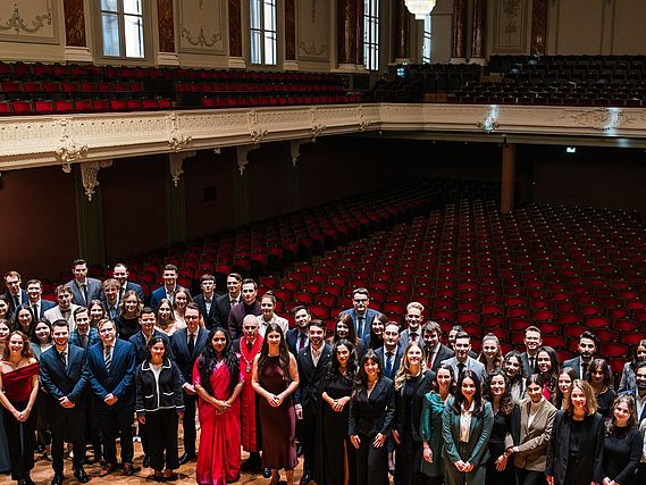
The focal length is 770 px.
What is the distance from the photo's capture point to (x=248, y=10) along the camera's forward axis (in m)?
18.6

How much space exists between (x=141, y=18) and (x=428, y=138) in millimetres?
7517

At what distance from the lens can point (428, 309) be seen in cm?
952

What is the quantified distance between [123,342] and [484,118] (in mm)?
14041

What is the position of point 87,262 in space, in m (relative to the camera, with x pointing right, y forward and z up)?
(-4.17, 14.31, -0.38)

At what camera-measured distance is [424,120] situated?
1912cm

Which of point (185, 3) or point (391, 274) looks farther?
point (185, 3)

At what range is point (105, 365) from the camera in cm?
619

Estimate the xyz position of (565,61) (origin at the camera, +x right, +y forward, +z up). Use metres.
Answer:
(7.04, 21.84, 5.23)

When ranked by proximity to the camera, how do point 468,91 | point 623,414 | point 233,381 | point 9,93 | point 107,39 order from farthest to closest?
point 468,91, point 107,39, point 9,93, point 233,381, point 623,414

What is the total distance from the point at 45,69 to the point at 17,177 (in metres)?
1.92

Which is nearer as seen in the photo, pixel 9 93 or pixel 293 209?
pixel 9 93

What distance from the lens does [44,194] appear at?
13.5m

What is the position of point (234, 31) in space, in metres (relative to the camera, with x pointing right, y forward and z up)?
(-1.97, 18.07, 4.79)

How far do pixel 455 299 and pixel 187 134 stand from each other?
589 cm

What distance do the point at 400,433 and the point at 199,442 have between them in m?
1.87

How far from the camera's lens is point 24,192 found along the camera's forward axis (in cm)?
1313

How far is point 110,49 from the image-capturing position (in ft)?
50.4

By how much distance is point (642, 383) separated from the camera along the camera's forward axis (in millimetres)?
5043

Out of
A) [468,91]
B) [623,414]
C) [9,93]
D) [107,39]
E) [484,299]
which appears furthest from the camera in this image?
[468,91]

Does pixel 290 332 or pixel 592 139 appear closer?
pixel 290 332

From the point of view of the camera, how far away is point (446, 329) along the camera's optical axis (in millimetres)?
8707

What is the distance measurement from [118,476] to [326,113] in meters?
11.9
